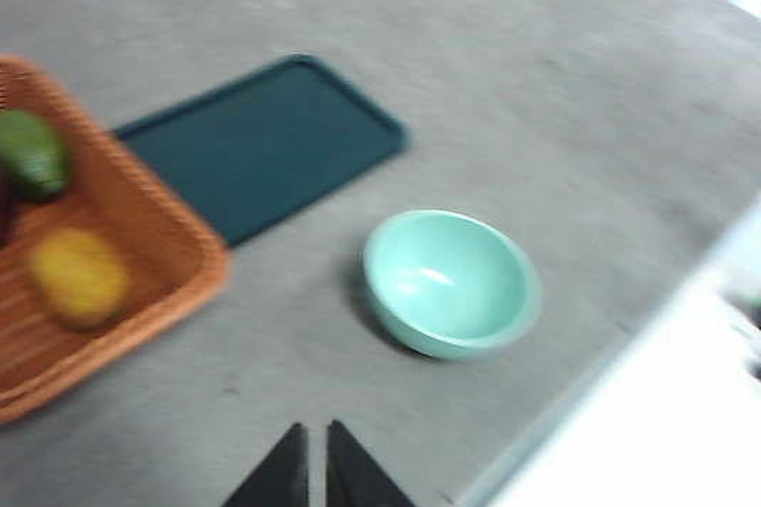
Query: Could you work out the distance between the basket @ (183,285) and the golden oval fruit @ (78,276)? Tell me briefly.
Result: Close to 2.8 inches.
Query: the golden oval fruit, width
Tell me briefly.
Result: About 2.1 inches, judging by the image.
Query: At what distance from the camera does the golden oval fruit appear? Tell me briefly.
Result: Roughly 16.3 inches from the viewpoint.
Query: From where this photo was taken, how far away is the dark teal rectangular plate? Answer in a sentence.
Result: It's about 23.1 inches away.
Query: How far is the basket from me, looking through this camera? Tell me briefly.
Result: Estimated at 17.8 inches.
